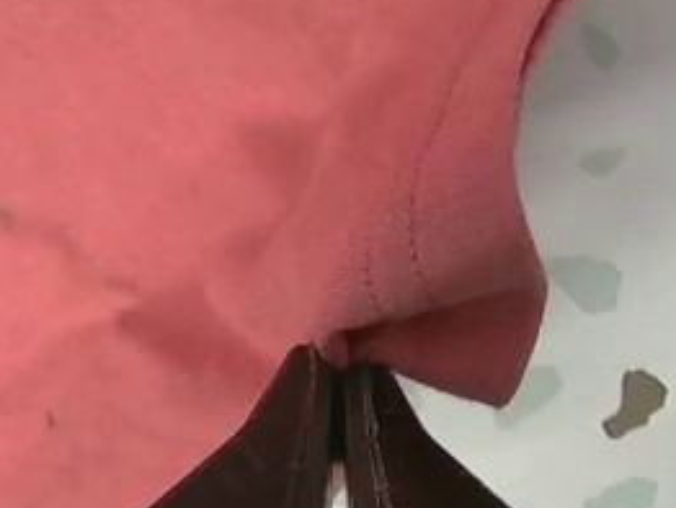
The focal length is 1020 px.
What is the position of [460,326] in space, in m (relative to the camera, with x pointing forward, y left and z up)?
(0.166, -0.020, -0.012)

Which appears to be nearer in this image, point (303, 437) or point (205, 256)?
point (303, 437)

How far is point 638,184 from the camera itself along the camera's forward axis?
18.1cm

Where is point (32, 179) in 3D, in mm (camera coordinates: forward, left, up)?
(216, 65, 16)

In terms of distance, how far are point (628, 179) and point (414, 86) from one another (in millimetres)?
42

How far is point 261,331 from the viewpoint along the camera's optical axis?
220mm

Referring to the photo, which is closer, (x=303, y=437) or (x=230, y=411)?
(x=303, y=437)

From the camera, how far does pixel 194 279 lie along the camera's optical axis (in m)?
0.220

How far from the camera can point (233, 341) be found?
8.89 inches

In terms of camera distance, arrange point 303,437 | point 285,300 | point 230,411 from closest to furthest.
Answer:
point 303,437
point 285,300
point 230,411

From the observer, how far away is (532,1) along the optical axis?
0.164 m

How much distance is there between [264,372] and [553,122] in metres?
0.089

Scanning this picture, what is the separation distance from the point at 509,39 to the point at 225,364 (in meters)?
0.102

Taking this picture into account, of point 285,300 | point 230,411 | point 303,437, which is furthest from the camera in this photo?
point 230,411

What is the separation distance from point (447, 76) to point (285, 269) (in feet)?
0.182

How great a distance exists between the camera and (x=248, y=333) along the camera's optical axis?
0.222 m

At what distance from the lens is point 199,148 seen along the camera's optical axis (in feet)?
0.658

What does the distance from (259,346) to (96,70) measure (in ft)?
0.226

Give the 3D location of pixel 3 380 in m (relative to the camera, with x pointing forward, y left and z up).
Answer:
(0.254, 0.083, -0.031)

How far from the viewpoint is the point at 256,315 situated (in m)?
0.218

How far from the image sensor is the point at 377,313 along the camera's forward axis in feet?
0.532
